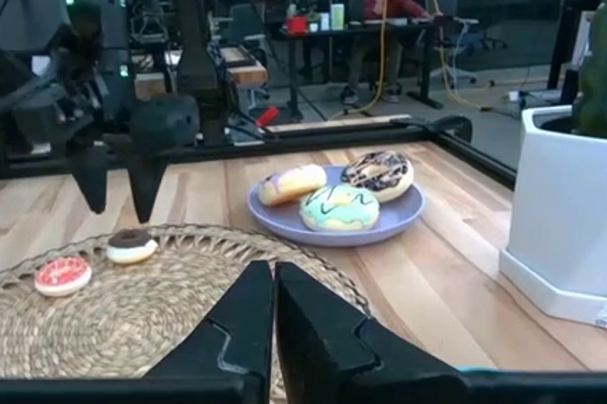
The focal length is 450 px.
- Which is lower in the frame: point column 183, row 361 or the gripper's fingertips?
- Point column 183, row 361 is lower in the frame.
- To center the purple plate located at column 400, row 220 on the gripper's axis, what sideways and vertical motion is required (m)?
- You'd move 0.161 meters right and 0.121 meters down.
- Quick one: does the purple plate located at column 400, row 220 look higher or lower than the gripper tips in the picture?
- In the picture, the purple plate located at column 400, row 220 appears higher than the gripper tips.
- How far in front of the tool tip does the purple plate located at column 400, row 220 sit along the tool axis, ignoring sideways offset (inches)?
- Something like 13.8 inches.
